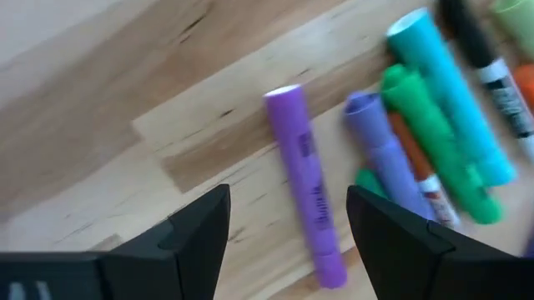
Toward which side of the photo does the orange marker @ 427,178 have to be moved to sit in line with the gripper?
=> left
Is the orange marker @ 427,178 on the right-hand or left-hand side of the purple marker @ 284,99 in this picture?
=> right
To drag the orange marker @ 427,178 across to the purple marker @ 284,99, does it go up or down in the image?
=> up
